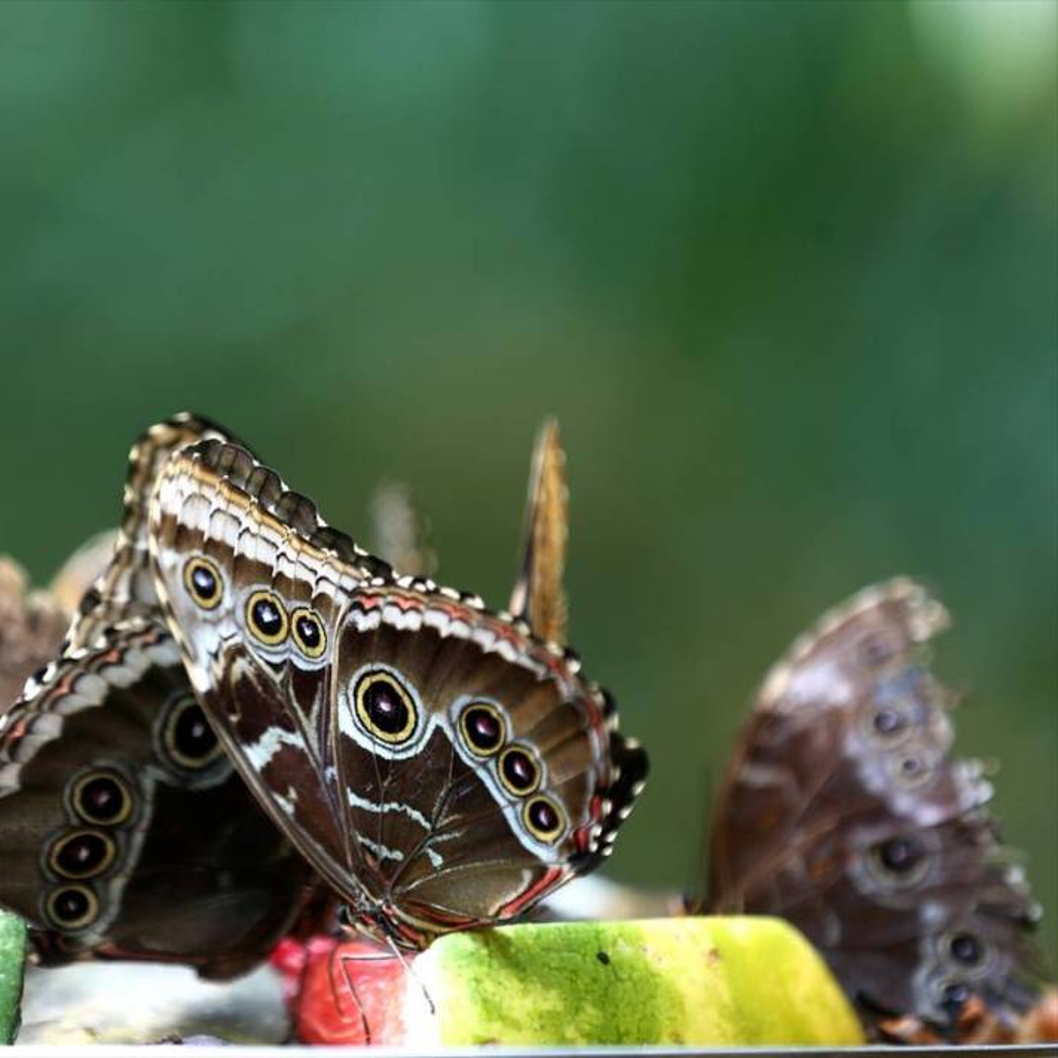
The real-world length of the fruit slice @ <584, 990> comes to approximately 7.2 cm.
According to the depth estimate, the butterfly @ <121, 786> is 31.4 cm from the camera.
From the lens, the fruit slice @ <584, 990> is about 28.3 cm away.
